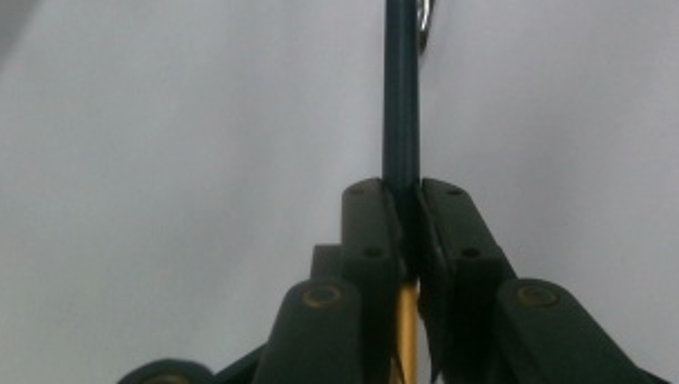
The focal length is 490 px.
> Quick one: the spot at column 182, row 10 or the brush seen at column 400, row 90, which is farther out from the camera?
The spot at column 182, row 10
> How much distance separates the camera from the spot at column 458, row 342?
0.072 m
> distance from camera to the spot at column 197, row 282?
0.153 m
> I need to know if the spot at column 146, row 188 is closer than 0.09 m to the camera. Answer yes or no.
No
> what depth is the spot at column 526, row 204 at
0.161 m
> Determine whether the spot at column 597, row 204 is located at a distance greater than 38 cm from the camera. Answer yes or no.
No
